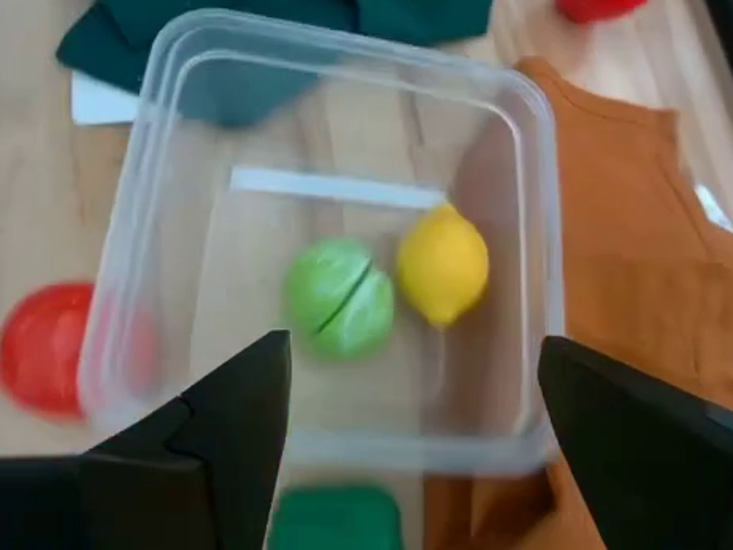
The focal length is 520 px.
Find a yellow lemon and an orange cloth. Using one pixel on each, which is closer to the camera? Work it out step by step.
Yellow lemon: pixel (443, 265), depth ≈ 22.8 cm
Orange cloth: pixel (638, 344), depth ≈ 26.5 cm
Compare the depths: 22.8 < 26.5
Closer to the camera: yellow lemon
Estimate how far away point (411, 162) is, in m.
0.287
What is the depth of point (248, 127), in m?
0.272
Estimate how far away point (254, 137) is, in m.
0.271
